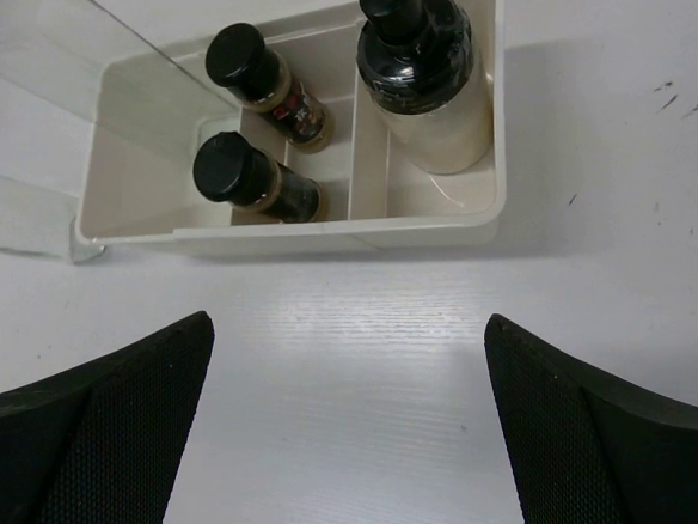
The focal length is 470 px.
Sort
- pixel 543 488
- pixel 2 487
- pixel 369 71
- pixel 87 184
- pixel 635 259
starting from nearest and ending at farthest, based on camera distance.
1. pixel 2 487
2. pixel 543 488
3. pixel 369 71
4. pixel 635 259
5. pixel 87 184

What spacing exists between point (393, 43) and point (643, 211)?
182mm

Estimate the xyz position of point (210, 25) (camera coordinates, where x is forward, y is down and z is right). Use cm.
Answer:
(44.7, -22.4, -13.1)

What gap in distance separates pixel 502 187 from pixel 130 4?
1.568 ft

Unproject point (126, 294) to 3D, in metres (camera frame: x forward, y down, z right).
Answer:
(0.435, 0.030, -0.204)

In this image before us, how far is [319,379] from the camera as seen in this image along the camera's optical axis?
1.125 ft

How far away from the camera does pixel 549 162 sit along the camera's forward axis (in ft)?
0.992

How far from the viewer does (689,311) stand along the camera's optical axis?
25.7 centimetres

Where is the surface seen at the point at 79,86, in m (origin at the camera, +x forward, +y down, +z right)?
(0.311, -0.115, -0.176)

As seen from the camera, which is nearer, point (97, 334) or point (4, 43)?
point (4, 43)

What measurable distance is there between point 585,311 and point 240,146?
22.6cm

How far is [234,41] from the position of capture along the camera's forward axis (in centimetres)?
27.9

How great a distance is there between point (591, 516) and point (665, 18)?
1.081 ft

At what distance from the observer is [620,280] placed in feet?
0.898

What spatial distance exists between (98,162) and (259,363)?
19.2 cm

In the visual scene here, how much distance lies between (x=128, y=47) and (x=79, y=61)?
0.038 metres

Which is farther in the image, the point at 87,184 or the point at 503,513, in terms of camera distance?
the point at 87,184

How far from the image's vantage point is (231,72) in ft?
0.905

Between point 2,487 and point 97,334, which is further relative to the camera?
point 97,334

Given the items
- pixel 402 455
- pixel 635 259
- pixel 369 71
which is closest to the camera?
pixel 369 71

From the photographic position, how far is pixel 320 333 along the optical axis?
13.72 inches

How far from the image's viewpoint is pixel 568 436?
8.6 cm

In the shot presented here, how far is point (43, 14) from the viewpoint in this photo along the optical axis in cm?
25.6
